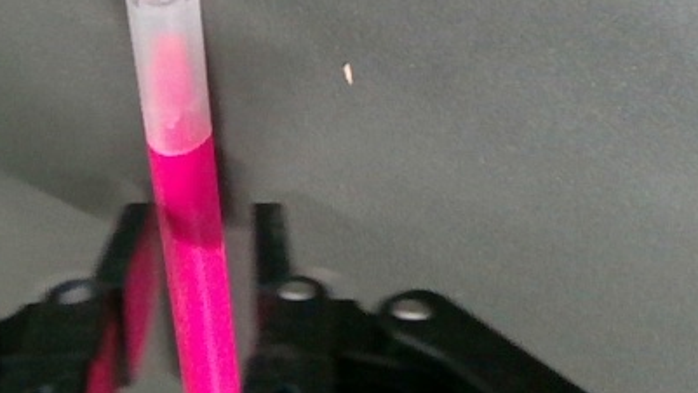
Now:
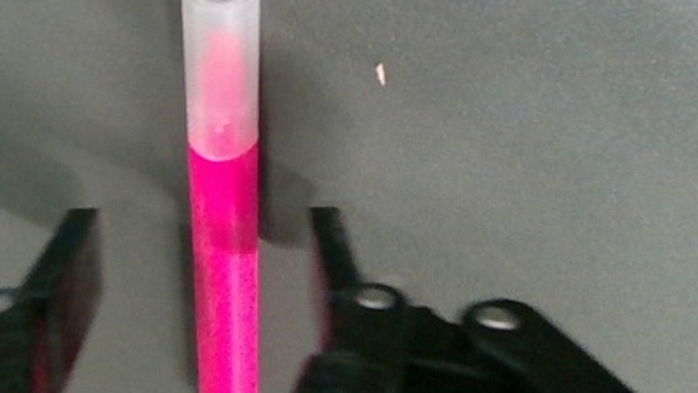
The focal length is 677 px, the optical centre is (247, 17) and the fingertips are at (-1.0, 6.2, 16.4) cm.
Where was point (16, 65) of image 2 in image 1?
[4, 66]
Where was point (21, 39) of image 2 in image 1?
[8, 43]
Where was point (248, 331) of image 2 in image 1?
[224, 317]
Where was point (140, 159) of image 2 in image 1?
[119, 152]
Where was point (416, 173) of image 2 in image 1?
[384, 167]
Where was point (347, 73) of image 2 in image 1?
[316, 73]
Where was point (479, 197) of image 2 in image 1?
[445, 190]
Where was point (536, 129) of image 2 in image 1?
[497, 125]
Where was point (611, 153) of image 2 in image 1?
[568, 147]
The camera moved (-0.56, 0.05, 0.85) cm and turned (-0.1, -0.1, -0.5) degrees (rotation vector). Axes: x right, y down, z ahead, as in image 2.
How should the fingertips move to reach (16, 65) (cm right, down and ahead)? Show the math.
Same point in image 1: (4, 66)
Lens distortion: small
Without the rotation = (4, 66) rotated by (0.1, 0.1, 0.5) degrees = (5, 63)
Shift in x = 5 - 16 = -11 px
Pixels from centre = 5 - 247 = -242 px
Depth = (focal length × move right - pixels from centre × move ahead) / shift = (677 × (-0.56) - (-242) × 0.85) / (-11) = (-379.12 - (-205.7)) / (-11) = -173.42 / (-11) = 15.8 cm
Right of the camera = (x - centre x) × depth / focal length = (16 - 247) × 15.8 / 677 = -5.4 cm
Down from the camera = (y - centre y) × depth / focal length = (65 - 17) × 15.8 / 677 = 1.1 cm
From the fingertips = (right, down, depth) - fingertips = (-5.4, 1.1, 15.8) - (-1.0, 6.2, 16.4) = (-4.4, -5.1, -0.6) cm
Would closing now pinch that exact spot? no
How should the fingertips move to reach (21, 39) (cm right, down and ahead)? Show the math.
Same point in image 1: (8, 43)
Lens distortion: small, but the parallax is too slight for a reliable depth
Estimated depth ≈ 14.8 cm
Right of the camera = (x - centre x) × depth / focal length = (21 - 247) × 14.8 / 677 = -4.9 cm
Down from the camera = (y - centre y) × depth / focal length = (39 - 17) × 14.8 / 677 = 0.5 cm
From the fingertips = (right, down, depth) - fingertips = (-4.9, 0.5, 14.8) - (-1.0, 6.2, 16.4) = (-3.9, -5.7, -1.6) cm
Would closing now pinch that exact spot? no
